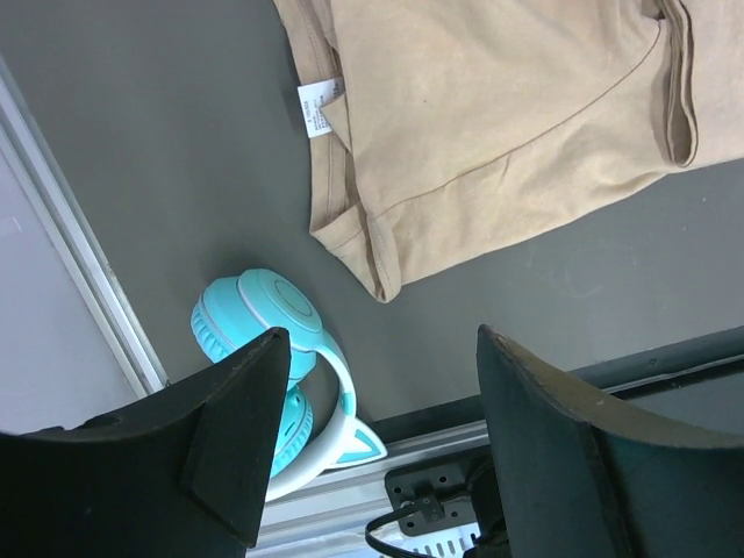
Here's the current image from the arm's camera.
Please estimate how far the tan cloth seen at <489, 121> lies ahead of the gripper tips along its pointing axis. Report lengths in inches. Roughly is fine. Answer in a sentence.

To be level with the tan cloth seen at <489, 121>, the gripper must still advance 7 in.

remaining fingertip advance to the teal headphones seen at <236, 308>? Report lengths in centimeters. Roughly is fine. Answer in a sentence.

The approach depth from the fingertips to the teal headphones seen at <236, 308> is about 8 cm.

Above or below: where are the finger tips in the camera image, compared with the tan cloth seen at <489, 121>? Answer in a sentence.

In the camera image, the finger tips are below the tan cloth seen at <489, 121>.

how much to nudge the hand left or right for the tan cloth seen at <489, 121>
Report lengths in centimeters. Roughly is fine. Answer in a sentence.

The lateral offset of the tan cloth seen at <489, 121> from the gripper fingertips is 7 cm right.

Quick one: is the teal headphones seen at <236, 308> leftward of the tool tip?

Yes

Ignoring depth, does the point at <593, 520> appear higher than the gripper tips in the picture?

No.

